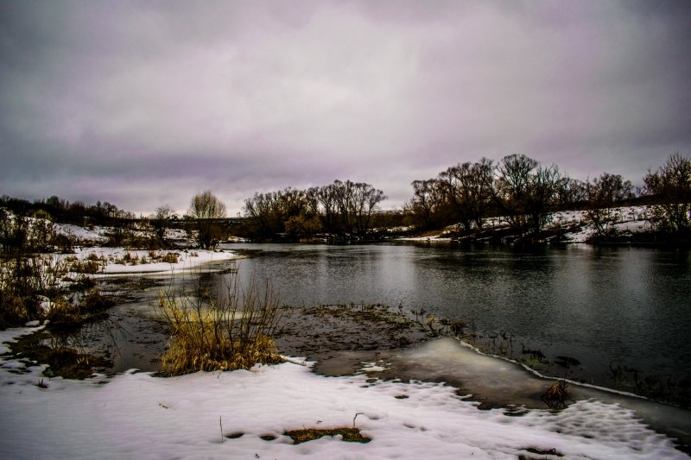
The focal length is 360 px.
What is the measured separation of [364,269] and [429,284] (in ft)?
24.0

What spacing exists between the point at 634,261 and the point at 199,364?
2652 cm

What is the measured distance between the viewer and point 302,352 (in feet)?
27.0

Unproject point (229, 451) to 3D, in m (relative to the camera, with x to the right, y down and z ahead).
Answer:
(-1.18, 2.25, 3.63)

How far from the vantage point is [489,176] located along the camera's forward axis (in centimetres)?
6041

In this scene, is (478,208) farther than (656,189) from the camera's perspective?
Yes

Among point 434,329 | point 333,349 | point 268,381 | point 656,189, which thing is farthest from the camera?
point 656,189

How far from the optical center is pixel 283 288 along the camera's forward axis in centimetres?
1730

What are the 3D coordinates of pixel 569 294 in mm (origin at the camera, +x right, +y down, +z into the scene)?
(8652, 2501, 13805)

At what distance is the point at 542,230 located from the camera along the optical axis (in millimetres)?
49375

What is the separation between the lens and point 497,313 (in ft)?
38.0

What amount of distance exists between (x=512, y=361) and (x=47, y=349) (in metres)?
9.71

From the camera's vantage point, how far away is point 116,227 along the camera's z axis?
4647 cm

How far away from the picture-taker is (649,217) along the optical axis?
37594 millimetres

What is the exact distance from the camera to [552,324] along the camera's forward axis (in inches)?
397

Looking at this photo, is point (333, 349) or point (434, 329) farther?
point (434, 329)

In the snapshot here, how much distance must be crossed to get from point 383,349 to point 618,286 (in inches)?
482

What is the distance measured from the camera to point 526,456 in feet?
12.4

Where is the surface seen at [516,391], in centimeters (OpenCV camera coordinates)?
(281, 266, 589)

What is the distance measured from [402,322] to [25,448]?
8754 millimetres

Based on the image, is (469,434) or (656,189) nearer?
(469,434)

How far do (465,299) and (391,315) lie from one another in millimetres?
3719

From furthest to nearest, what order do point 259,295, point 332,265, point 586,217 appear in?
point 586,217 > point 332,265 > point 259,295
